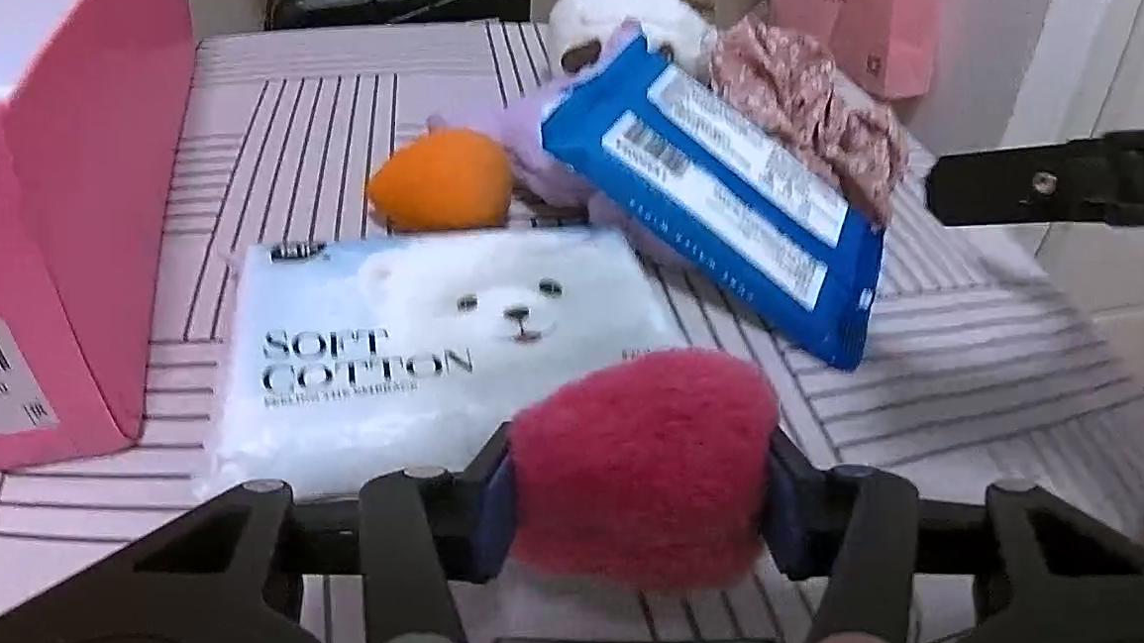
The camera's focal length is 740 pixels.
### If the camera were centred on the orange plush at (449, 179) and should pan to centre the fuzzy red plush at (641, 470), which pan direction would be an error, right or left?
left

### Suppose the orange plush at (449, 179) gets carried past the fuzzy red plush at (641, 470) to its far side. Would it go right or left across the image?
right

